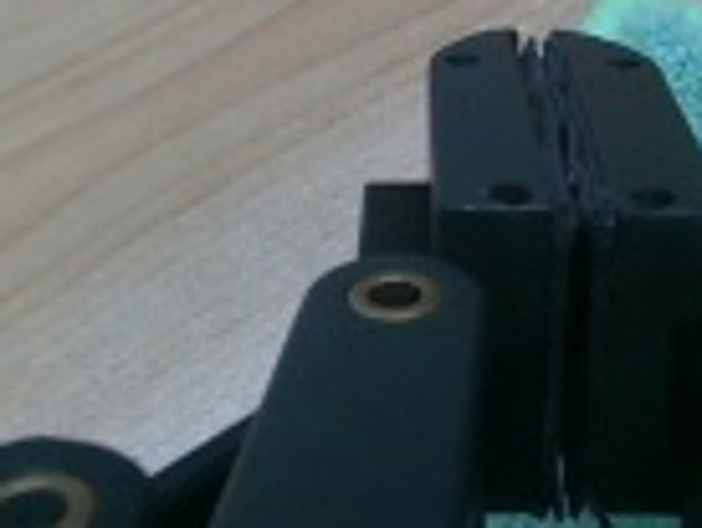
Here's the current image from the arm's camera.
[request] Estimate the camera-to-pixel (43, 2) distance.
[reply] ~16.5cm
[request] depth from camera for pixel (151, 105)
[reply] ~15.8cm
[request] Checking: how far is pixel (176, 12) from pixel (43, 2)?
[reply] ~2.0cm
